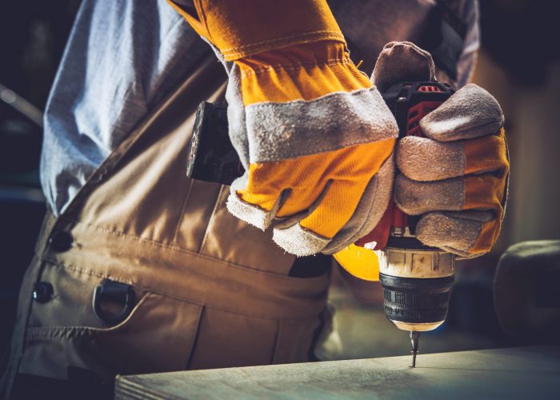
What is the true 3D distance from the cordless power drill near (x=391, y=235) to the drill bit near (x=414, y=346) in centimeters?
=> 9.4cm
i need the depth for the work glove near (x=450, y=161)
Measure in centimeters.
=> 52.4cm
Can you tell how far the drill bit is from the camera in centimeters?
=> 59.5cm
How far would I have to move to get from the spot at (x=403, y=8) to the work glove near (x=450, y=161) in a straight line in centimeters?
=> 18.5cm
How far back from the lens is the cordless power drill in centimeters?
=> 55.9cm
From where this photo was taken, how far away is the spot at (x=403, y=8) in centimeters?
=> 65.4cm
